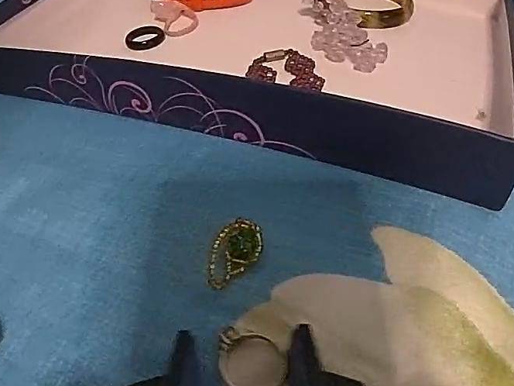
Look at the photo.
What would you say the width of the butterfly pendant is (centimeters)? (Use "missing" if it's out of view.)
missing
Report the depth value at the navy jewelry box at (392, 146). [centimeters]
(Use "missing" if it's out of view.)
Approximately 15.5 cm.
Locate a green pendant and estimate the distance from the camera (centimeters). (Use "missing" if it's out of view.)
(234, 251), 14.8 cm
